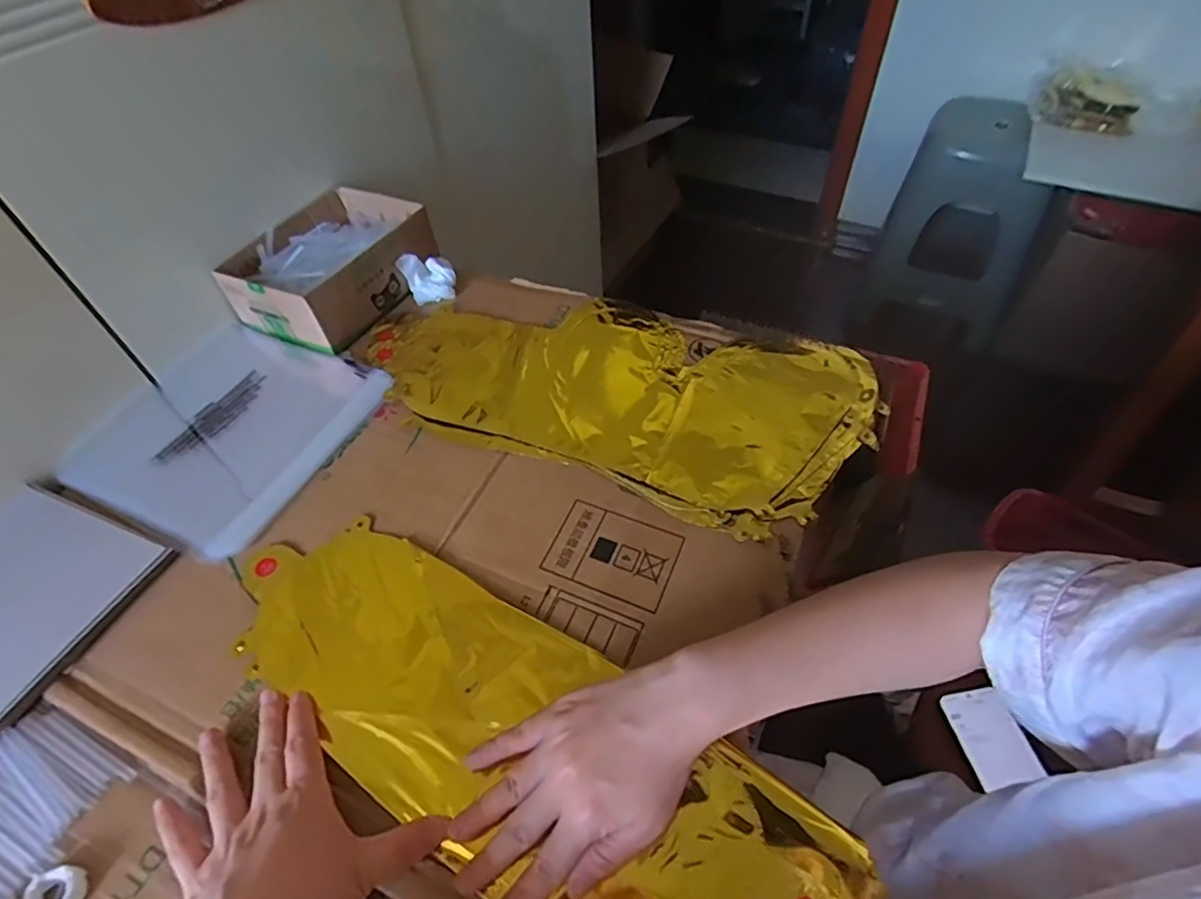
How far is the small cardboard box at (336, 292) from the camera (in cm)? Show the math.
Opposite edges: (245, 325), (421, 203)
Actual span: about 22.4 cm
Apparent span = sqrt((421 - 245)^2 + (325 - 203)^2) = 214 px
Focal length: about 600 px
Distance from the camera = focal length * actual span / apparent span = 600 * 22.4 / 214 = 62.8 cm
